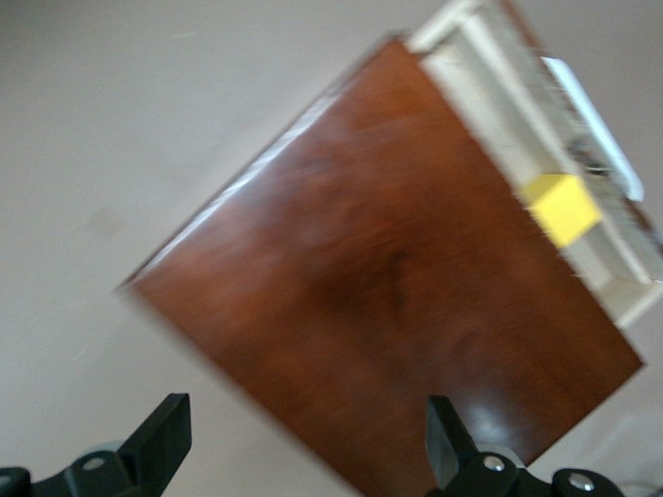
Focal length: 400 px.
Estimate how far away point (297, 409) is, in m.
0.31
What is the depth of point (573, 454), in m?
0.61
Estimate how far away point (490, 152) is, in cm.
28.9
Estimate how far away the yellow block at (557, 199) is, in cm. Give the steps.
Real span ≈ 6.6 cm
Opposite edges: (540, 175), (583, 235)
Apparent span = sqrt((583 - 540)^2 + (235 - 175)^2) = 74 px
Distance = focal length * real span / apparent span = 400 * 6.6 / 74 = 35.7 cm
